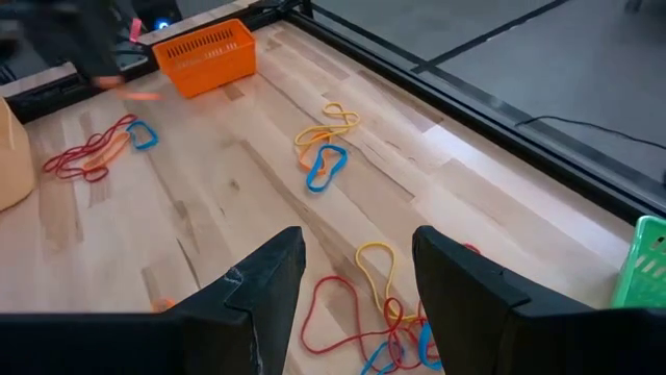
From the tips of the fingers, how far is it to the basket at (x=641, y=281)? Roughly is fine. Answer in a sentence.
Right now, the basket at (x=641, y=281) is 30 cm from the gripper tips.
